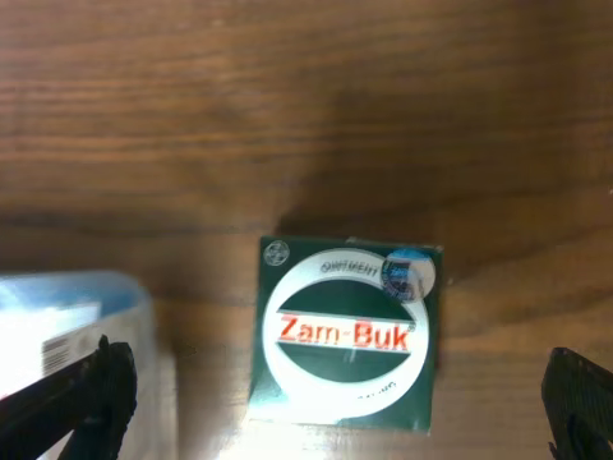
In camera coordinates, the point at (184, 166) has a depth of 7 inches.
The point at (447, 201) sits 6 inches from the camera.
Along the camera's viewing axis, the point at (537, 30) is 6 inches out.
